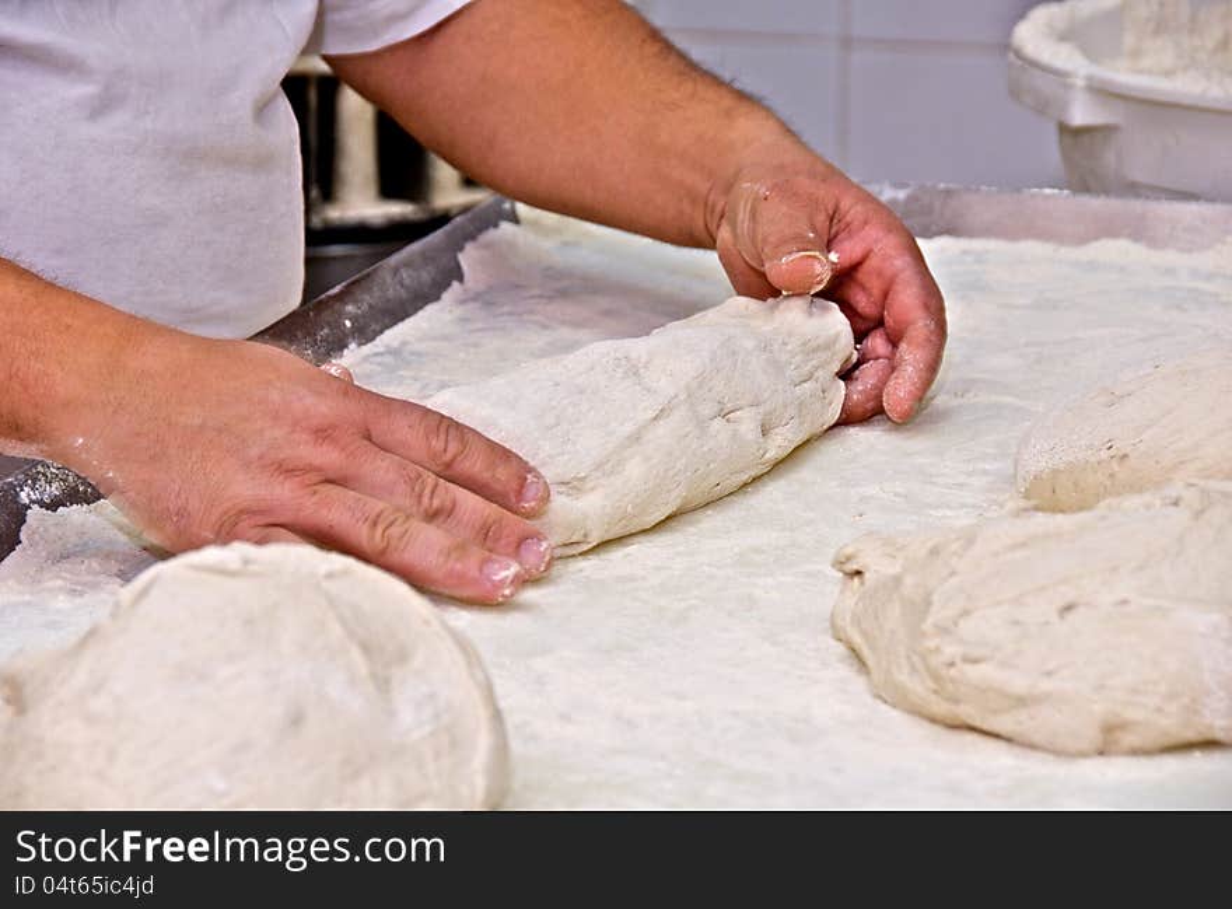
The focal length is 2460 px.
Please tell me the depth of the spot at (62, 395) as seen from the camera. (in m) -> Its depth is about 0.895 m.
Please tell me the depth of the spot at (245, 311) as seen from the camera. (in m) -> Its depth is about 1.164 m.
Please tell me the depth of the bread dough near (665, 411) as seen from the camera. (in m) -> Its depth is about 0.980 m.
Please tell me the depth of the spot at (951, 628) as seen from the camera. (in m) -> Its depth is about 0.818 m.
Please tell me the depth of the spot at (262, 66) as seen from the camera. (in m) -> Its depth is about 1.133 m.
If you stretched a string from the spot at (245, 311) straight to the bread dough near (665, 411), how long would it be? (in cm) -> About 27.3 cm, straight-line.
